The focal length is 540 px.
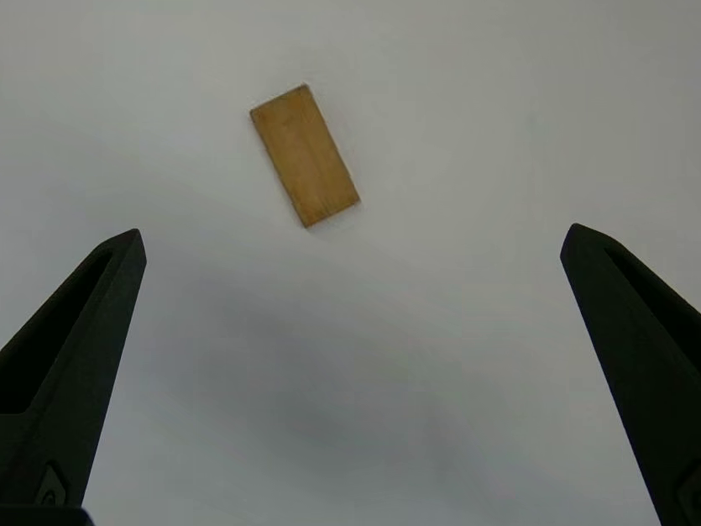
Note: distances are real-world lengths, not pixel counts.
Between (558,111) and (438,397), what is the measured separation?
0.17 metres

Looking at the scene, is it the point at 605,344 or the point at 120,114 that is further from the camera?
the point at 120,114

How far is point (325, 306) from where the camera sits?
0.29 m

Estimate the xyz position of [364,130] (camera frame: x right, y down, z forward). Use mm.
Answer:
(7, -70, 288)

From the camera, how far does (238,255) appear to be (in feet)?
0.93

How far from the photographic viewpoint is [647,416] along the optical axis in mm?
97

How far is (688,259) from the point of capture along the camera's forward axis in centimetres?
32.3

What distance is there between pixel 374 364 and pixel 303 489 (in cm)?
8.0

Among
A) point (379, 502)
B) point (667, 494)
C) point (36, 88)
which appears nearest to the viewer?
point (667, 494)

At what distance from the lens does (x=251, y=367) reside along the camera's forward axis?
28.7 centimetres

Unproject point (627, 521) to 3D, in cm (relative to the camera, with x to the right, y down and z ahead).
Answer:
(16.0, 15.1, 32.8)

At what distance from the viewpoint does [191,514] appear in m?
0.29

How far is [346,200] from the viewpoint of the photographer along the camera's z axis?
0.27 m

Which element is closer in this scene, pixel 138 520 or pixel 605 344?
pixel 605 344

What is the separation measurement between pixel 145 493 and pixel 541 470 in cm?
22.1

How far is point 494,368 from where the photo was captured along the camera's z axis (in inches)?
12.15

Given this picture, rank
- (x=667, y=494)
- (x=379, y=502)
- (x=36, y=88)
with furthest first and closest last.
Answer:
1. (x=379, y=502)
2. (x=36, y=88)
3. (x=667, y=494)

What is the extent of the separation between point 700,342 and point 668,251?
0.26m

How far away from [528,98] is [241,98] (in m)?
0.15

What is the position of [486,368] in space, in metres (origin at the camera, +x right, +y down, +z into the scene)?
(0.075, 0.059, 0.308)

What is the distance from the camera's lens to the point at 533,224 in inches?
12.08

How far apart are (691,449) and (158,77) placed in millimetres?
267
